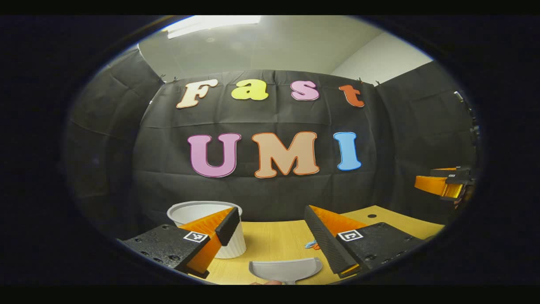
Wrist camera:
Of the spot at pixel x=317, y=149 and the spot at pixel x=211, y=245, the camera is closer to the spot at pixel x=211, y=245.
A straight line from the spot at pixel x=211, y=245 to the spot at pixel x=286, y=179 would be 64.0 centimetres long.
Along the optical axis, the spot at pixel x=285, y=77 is offset behind the spot at pixel x=185, y=161 by 11.1 centimetres.
The range from the camera to the spot at pixel x=186, y=98 is 68.0 centimetres.
A string stretched from the spot at pixel x=276, y=83 to the spot at pixel x=185, y=161 would measure 72.1 centimetres.
The camera is separated from the spot at pixel x=286, y=179 by 69.2 centimetres.
